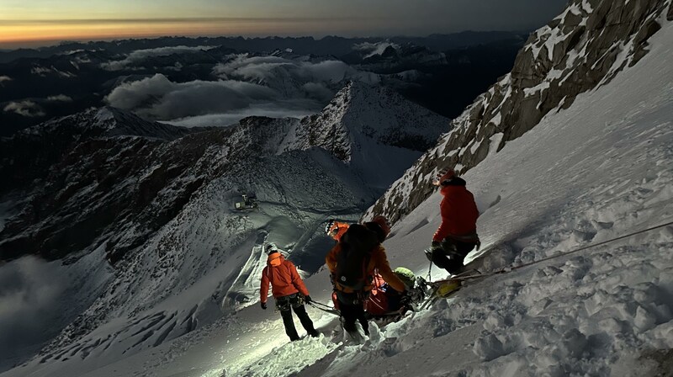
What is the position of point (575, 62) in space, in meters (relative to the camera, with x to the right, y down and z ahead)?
(9.79, -5.14, 16.44)

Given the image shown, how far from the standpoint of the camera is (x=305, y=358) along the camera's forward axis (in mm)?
6820

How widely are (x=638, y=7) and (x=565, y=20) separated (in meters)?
4.76

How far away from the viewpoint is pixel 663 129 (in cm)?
590

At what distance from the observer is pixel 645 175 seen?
4.79 metres

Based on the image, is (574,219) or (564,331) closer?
(564,331)

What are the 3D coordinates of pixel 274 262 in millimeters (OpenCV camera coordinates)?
(-1209, 1439, 7855)

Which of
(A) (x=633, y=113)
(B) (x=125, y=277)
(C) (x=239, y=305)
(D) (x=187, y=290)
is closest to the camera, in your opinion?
(A) (x=633, y=113)

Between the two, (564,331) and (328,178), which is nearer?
(564,331)

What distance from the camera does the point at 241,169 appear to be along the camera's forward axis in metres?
52.2

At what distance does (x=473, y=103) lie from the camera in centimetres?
2809

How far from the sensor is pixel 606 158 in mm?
6543

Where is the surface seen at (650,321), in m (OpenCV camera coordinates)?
(2.19, 0.92, 2.80)

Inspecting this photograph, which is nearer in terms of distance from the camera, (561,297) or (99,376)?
(561,297)

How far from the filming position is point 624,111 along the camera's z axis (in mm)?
8742

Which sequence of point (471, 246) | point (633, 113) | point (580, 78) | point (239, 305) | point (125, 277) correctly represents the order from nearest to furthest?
point (471, 246)
point (633, 113)
point (580, 78)
point (239, 305)
point (125, 277)

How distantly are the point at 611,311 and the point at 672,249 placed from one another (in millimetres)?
809

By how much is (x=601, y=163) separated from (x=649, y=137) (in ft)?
2.51

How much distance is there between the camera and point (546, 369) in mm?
2967

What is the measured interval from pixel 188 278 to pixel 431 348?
133 ft

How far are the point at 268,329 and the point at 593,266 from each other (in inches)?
318

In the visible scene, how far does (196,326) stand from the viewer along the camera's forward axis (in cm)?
2875

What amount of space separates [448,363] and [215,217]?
146 ft
